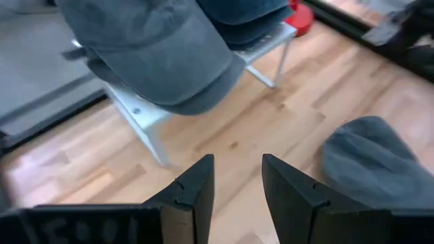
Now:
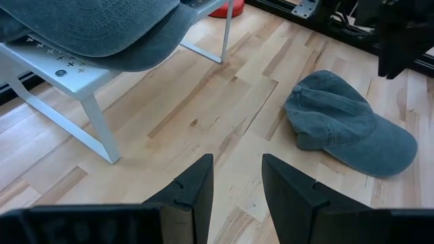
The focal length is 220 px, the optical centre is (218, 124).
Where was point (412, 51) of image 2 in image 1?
moved
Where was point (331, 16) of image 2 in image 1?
[412, 46]
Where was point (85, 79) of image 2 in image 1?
[151, 119]
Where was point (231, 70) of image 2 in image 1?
[281, 97]
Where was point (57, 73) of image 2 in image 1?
[133, 110]
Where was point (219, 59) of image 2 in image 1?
[271, 84]
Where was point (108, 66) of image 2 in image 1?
[168, 110]
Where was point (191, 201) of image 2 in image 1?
on the gripper
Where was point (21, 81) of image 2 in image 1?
hidden
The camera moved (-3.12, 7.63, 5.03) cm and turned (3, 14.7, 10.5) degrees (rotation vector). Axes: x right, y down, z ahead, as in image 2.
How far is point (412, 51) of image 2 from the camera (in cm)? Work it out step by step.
Match in image 1: it moved, so can't triangulate
Depth ≈ 31.3 cm
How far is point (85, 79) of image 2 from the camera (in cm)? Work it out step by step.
Match in image 1: (151, 119)
Lens distortion: small
Without the rotation = (151, 119) rotated by (-3, -14.7, -10.5) degrees = (84, 150)
Parallax in y = 150 − 79 = 71 px
Pixels from centre = 150 − 124 = 26 px
Depth = (focal length × move down − pixels from centre × move ahead) ÷ parallax = (220 × 7.63 − 26 × 5.03) ÷ 71 = (1678.6 − 130.78) ÷ 71 = 1547.82 ÷ 71 = 21.8 cm
